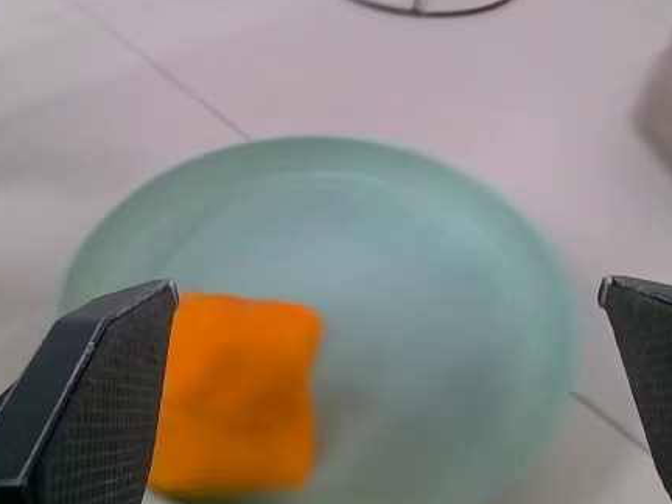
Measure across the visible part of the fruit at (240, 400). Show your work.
Physical size: about 6.8 cm
Endpoints: (228, 495), (253, 300)
Apparent size = sqrt((253 - 228)^2 + (495 - 300)^2) = 197 px
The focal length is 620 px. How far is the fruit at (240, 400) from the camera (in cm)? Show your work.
Distance from the camera = focal length * physical size / apparent size = 620 * 6.8 / 197 = 21.4 cm
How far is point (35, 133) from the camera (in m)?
0.367
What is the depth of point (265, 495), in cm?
20.4
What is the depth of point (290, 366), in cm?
21.2
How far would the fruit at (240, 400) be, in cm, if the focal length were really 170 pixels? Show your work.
Distance from the camera = focal length * physical size / apparent size = 170 * 6.8 / 197 = 5.9 cm
